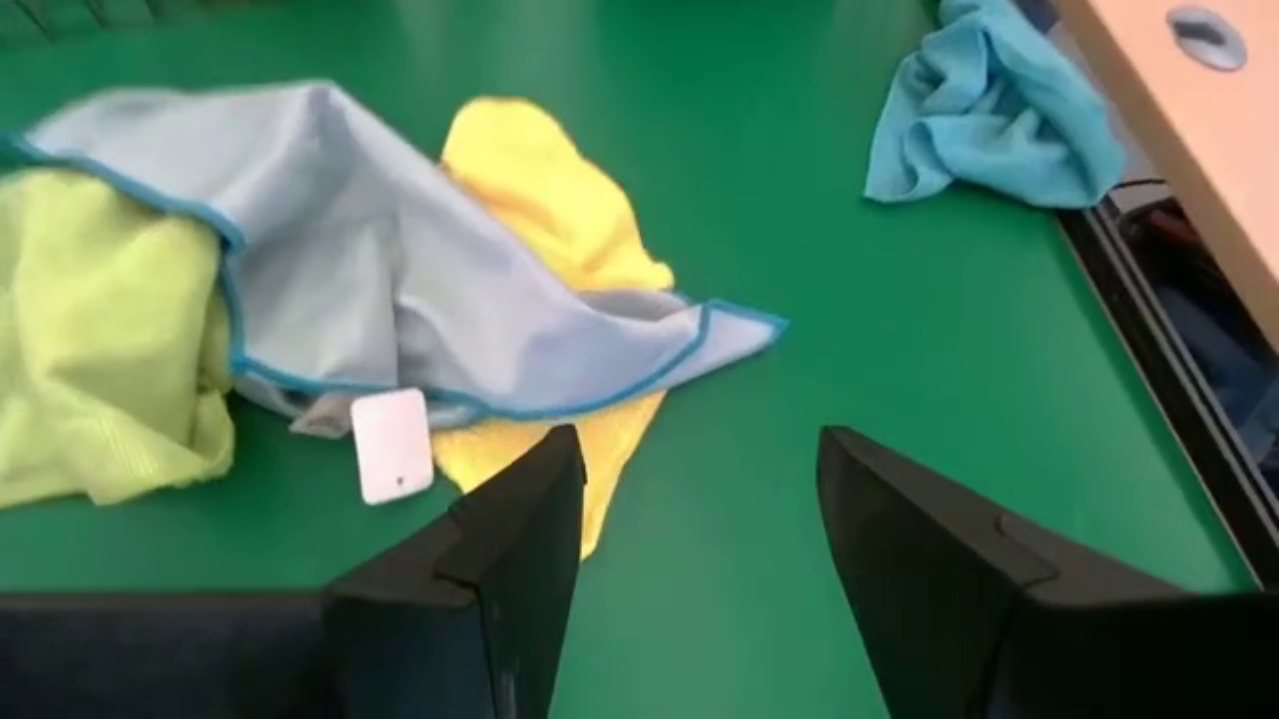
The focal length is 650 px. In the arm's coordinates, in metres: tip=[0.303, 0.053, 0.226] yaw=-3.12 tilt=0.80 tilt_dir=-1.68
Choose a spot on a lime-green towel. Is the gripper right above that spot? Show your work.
Lime-green towel: at (100, 330)
Going straight down, the gripper lands at: (590, 588)
Error right in the image ≈ -0.205 m
Error up in the image ≈ 0.085 m
Image right, in the arm's axes = (cos(yaw), sin(yaw)) = (cos(-3.12), sin(-3.12)) = (-1.000, -0.022)
Image up, in the arm's axes = (-sin(yaw), cos(yaw)) = (0.022, -1.000)
Move = error right · image right + error up · image up = -0.205 · (-1.000, -0.022) + 0.085 · (0.022, -1.000) = (0.207, -0.080) m
Target = tip + move = (0.303, 0.053) + (0.207, -0.080) = (0.510, -0.027) m
Length of the move = √(0.207² + (-0.080)²) = 0.222 m
Lined up (within 0.02 m)? 0.222 ≥ 0.02, so no
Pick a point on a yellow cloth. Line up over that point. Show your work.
Yellow cloth: at (550, 200)
Going straight down, the gripper lands at: (590, 588)
Error right in the image ≈ -0.033 m
Error up in the image ≈ 0.206 m
Image right, in the arm's axes = (cos(yaw), sin(yaw)) = (cos(-3.12), sin(-3.12)) = (-1.000, -0.022)
Image up, in the arm's axes = (-sin(yaw), cos(yaw)) = (0.022, -1.000)
Move = error right · image right + error up · image up = -0.033 · (-1.000, -0.022) + 0.206 · (0.022, -1.000) = (0.038, -0.205) m
Target = tip + move = (0.303, 0.053) + (0.038, -0.205) = (0.341, -0.152) m
Length of the move = √(0.038² + (-0.205)²) = 0.208 m
Lined up already (within 0.02 m)? 0.208 ≥ 0.02, so no
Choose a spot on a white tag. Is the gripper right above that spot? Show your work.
White tag: at (390, 444)
Going straight down, the gripper lands at: (590, 588)
Error right in the image ≈ -0.099 m
Error up in the image ≈ 0.059 m
Image right, in the arm's axes = (cos(yaw), sin(yaw)) = (cos(-3.12), sin(-3.12)) = (-1.000, -0.022)
Image up, in the arm's axes = (-sin(yaw), cos(yaw)) = (0.022, -1.000)
Move = error right · image right + error up · image up = -0.099 · (-1.000, -0.022) + 0.059 · (0.022, -1.000) = (0.100, -0.057) m
Target = tip + move = (0.303, 0.053) + (0.100, -0.057) = (0.403, -0.004) m
Length of the move = √(0.100² + (-0.057)²) = 0.115 m
Lined up (within 0.02 m)? 0.115 ≥ 0.02, so no
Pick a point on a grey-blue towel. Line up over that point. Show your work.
Grey-blue towel: at (382, 262)
Going straight down, the gripper lands at: (590, 588)
Error right in the image ≈ -0.113 m
Error up in the image ≈ 0.147 m
Image right, in the arm's axes = (cos(yaw), sin(yaw)) = (cos(-3.12), sin(-3.12)) = (-1.000, -0.022)
Image up, in the arm's axes = (-sin(yaw), cos(yaw)) = (0.022, -1.000)
Move = error right · image right + error up · image up = -0.113 · (-1.000, -0.022) + 0.147 · (0.022, -1.000) = (0.116, -0.145) m
Target = tip + move = (0.303, 0.053) + (0.116, -0.145) = (0.419, -0.092) m
Length of the move = √(0.116² + (-0.145)²) = 0.186 m
Lined up already (within 0.02 m)? 0.186 ≥ 0.02, so no
